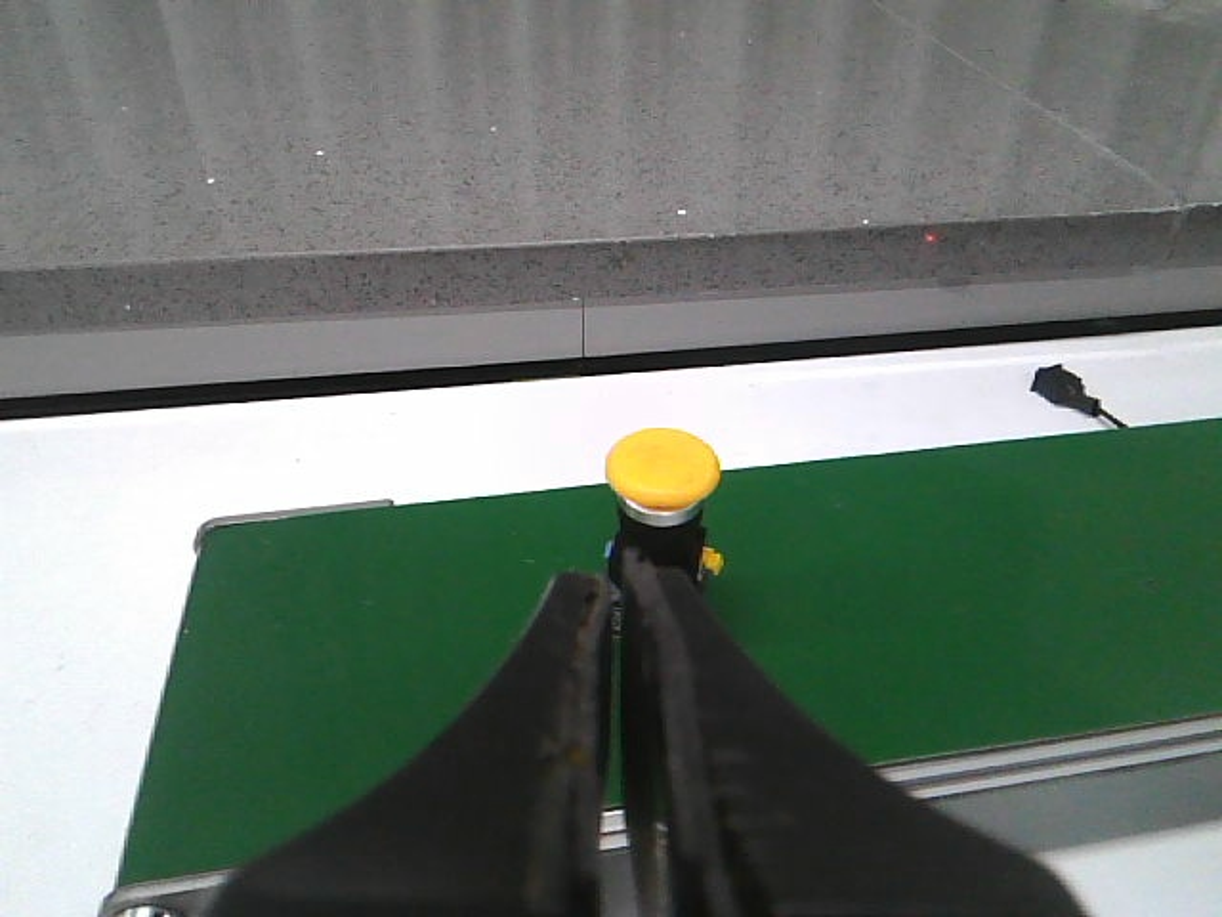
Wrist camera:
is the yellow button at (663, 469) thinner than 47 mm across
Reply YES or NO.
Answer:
YES.
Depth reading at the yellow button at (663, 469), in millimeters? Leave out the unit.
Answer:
296
